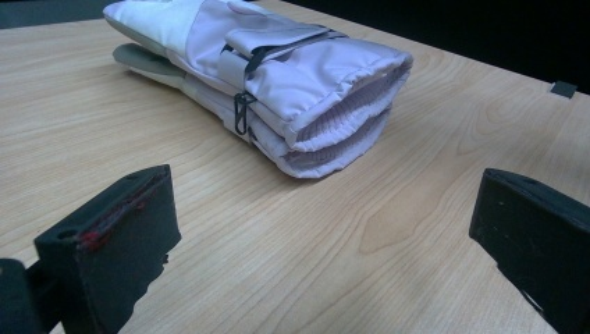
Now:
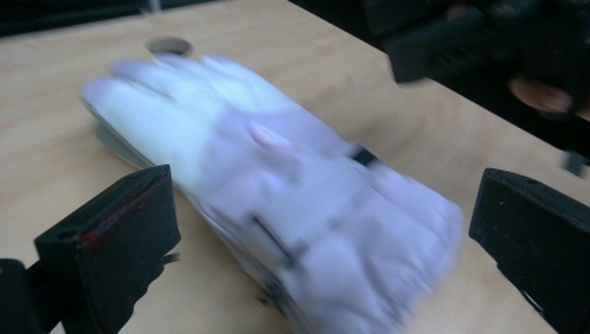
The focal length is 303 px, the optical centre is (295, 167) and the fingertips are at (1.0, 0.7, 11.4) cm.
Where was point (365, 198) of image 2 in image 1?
[322, 40]
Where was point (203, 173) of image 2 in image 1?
[191, 34]
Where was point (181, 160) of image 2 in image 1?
[176, 31]
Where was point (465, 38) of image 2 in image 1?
out of view
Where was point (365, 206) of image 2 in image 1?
[321, 43]
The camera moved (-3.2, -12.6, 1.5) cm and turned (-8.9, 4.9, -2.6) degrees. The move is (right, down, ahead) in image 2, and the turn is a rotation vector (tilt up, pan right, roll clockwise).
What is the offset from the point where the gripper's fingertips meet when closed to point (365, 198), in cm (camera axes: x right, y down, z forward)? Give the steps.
Match in image 1: (322, 40)
Lens distortion: small
Without the rotation = (322, 40) rotated by (8.9, -4.9, 2.6) degrees = (304, -18)
Shift in y = -18 - 198 = -216 px
Pixels from centre = -18 - 167 = -185 px
Depth = (focal length * move down - pixels from centre * move ahead) / shift = (303 * (-12.6) - (-185) * 1.5) / (-216) = (-3817.8 - (-277.5)) / (-216) = -3540.3 / (-216) = 16.4 cm
Right of the camera = (x - centre x) * depth / focal length = (365 - 295) * 16.4 / 303 = 3.8 cm
Down from the camera = (y - centre y) * depth / focal length = (198 - 167) * 16.4 / 303 = 1.7 cm
Offset = (right, down, depth) - fingertips = (3.8, 1.7, 16.4) - (1.0, 0.7, 11.4) = (2.8, 1.0, 5.0) cm
Between the fingers? no
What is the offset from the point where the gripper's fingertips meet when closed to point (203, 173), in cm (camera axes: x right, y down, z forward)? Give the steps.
Match in image 1: (191, 34)
Lens distortion: small
Without the rotation = (191, 34) rotated by (8.9, -4.9, 2.6) degrees = (158, -39)
Shift in y = -39 - 173 = -212 px
Pixels from centre = -39 - 167 = -206 px
Depth = (focal length * move down - pixels from centre * move ahead) / shift = (303 * (-12.6) - (-206) * 1.5) / (-212) = (-3817.8 - (-309)) / (-212) = -3508.8 / (-212) = 16.6 cm
Right of the camera = (x - centre x) * depth / focal length = (203 - 295) * 16.6 / 303 = -5.0 cm
Down from the camera = (y - centre y) * depth / focal length = (173 - 167) * 16.6 / 303 = 0.3 cm
Offset = (right, down, depth) - fingertips = (-5.0, 0.3, 16.6) - (1.0, 0.7, 11.4) = (-6.0, -0.4, 5.2) cm
Between the fingers? no
